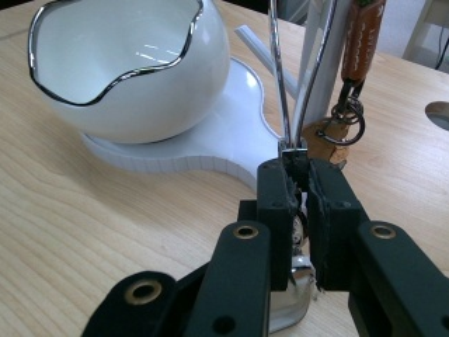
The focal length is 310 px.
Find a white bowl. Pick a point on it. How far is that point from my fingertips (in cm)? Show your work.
Where the fingertips would meet: pixel (295, 186), depth ≈ 11.2 cm
White bowl: pixel (128, 56), depth ≈ 26.3 cm
Forward = object depth − fingertip depth = 26.3 − 11.2 = 15.1 cm
Right of the fingertips ≈ -13.3 cm
Down from the fingertips ≈ -10.3 cm
Total distance = √(forward² + right² + down²) = √(15.1² + (-13.3)² + (-10.3)²) = 22.6 cm
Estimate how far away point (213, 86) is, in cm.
20.7
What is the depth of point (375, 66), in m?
0.359
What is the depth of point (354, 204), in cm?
7.9
